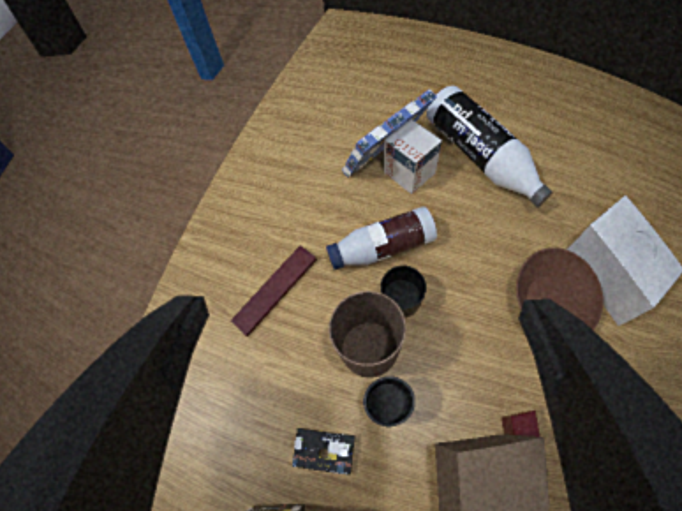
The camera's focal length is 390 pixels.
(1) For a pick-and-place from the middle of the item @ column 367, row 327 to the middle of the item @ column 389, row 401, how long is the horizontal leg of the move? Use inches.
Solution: 2.5 inches
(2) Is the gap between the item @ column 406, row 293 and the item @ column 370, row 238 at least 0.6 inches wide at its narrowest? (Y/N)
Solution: Y
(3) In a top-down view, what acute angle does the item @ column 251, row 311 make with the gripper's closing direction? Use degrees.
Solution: 52 deg
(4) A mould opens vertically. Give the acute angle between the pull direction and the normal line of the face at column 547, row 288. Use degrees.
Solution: 0 deg
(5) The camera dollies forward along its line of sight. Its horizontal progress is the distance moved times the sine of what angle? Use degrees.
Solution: 25 deg
